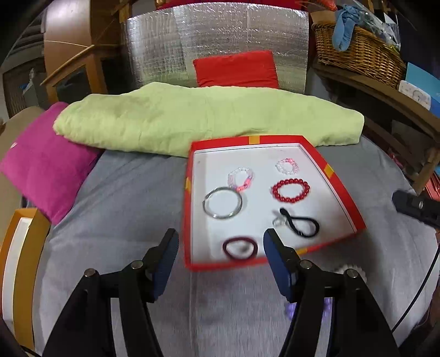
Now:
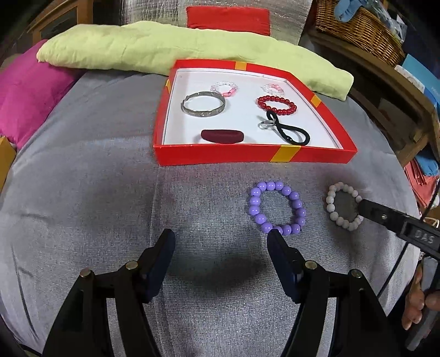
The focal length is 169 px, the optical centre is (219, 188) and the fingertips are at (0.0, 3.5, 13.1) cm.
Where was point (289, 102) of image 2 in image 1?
[302, 182]
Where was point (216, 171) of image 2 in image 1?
[237, 276]
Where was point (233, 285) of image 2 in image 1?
out of view
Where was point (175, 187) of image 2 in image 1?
[205, 292]
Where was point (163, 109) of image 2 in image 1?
[187, 218]
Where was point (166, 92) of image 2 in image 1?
[187, 195]
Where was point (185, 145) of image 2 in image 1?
[212, 265]
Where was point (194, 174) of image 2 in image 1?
[220, 279]
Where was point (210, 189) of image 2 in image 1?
[232, 294]
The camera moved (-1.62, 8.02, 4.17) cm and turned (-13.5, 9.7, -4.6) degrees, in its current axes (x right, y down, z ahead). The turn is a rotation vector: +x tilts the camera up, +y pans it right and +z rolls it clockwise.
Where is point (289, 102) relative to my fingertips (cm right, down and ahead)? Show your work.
Same point in image 1: (302, 182)
Lens distortion: too large to triangulate
Depth by eye ≈ 24.5 cm
Right of the camera ≈ 11.9 cm
Down from the camera ≈ -14.7 cm
Offset = (right, down, depth) - fingertips = (11.9, -14.7, 24.5) - (0.0, 3.5, 13.1) = (11.9, -18.2, 11.4) cm
If I closed now, would that point be between the fingertips? no
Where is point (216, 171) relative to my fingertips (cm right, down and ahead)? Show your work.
Same point in image 1: (237, 276)
Lens distortion: too large to triangulate
Depth by eye ≈ 16.6 cm
Right of the camera = (x - centre x) * depth / focal length = (216 - 219) * 16.6 / 169 = -0.3 cm
Down from the camera = (y - centre y) * depth / focal length = (171 - 188) * 16.6 / 169 = -1.7 cm
Offset = (right, down, depth) - fingertips = (-0.3, -1.7, 16.6) - (0.0, 3.5, 13.1) = (-0.3, -5.2, 3.5) cm
If I closed now, would that point be between the fingertips? no
